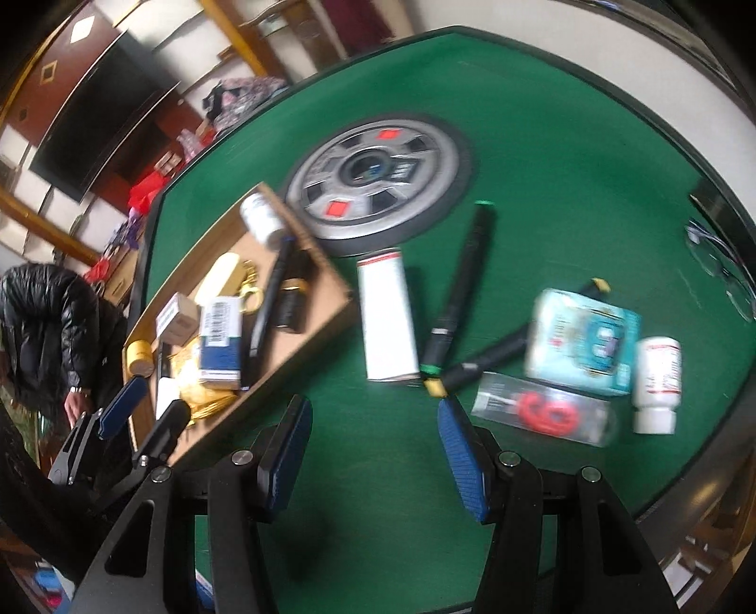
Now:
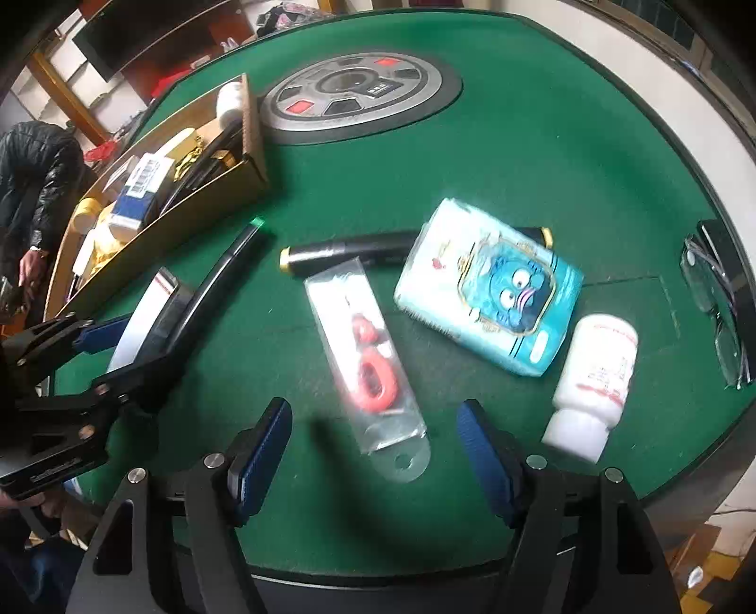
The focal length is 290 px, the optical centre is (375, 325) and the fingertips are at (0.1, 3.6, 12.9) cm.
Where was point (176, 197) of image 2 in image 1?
[263, 336]
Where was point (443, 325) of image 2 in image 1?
[568, 382]
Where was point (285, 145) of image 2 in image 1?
[346, 257]
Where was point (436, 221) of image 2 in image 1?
[546, 311]
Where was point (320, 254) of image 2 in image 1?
[469, 370]
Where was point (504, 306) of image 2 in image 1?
[600, 357]
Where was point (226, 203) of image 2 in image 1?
[333, 337]
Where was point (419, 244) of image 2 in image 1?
[541, 333]
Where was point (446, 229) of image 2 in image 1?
[555, 315]
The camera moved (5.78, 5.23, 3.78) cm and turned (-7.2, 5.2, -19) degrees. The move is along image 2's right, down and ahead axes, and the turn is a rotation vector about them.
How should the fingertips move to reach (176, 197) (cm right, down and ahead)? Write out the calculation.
Match in image 1: (263, 336)
Lens distortion: too large to triangulate
Depth ≈ 18.2 cm
Right of the camera ≈ -16.6 cm
Down from the camera ≈ -10.7 cm
From the fingertips = (right, down, depth) - fingertips = (-16.6, -10.7, 18.2) - (0.1, 3.6, 12.9) = (-16.7, -14.3, 5.3) cm
Between the fingers? no
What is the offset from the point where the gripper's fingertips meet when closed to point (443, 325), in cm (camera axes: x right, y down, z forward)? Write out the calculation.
Match in image 1: (568, 382)
Lens distortion: too large to triangulate
Depth ≈ 12.3 cm
Right of the camera = (x - centre x) * depth / focal length = (443 - 375) * 12.3 / 290 = 2.9 cm
Down from the camera = (y - centre y) * depth / focal length = (325 - 325) * 12.3 / 290 = 0.0 cm
From the fingertips = (right, down, depth) - fingertips = (2.9, 0.0, 12.3) - (0.1, 3.6, 12.9) = (2.8, -3.6, -0.6) cm
Between the fingers? no
